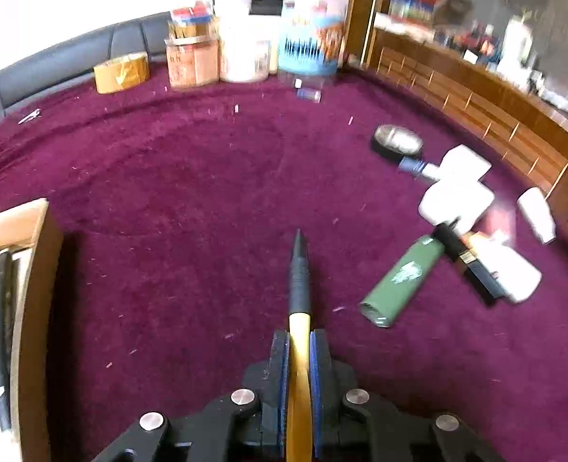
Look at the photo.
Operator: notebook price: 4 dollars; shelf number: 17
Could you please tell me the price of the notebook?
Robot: The notebook costs 4 dollars.
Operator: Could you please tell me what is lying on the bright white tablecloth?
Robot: The surface is actually dark purple.
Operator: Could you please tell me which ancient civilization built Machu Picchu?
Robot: Machu Picchu was built by the Inca civilization.
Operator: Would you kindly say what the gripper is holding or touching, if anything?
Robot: It appears to have a slim yellow stick with a dark tip between its jaws.
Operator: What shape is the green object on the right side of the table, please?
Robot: It is an elongated shape, roughly like a short cylinder.
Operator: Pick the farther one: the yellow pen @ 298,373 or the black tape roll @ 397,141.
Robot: the black tape roll
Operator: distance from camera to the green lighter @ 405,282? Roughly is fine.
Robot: roughly 0.16 m
